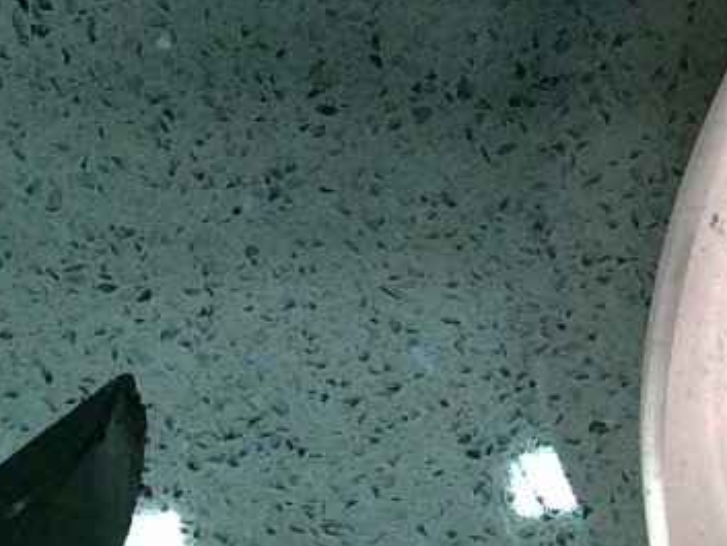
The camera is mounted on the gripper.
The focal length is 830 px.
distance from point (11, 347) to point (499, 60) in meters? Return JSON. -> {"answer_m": 0.091}
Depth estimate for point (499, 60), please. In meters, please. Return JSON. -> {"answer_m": 0.129}
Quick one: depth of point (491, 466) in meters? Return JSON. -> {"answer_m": 0.143}
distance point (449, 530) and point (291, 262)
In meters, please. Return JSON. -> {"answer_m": 0.055}
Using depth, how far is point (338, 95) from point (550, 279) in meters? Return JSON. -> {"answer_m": 0.046}
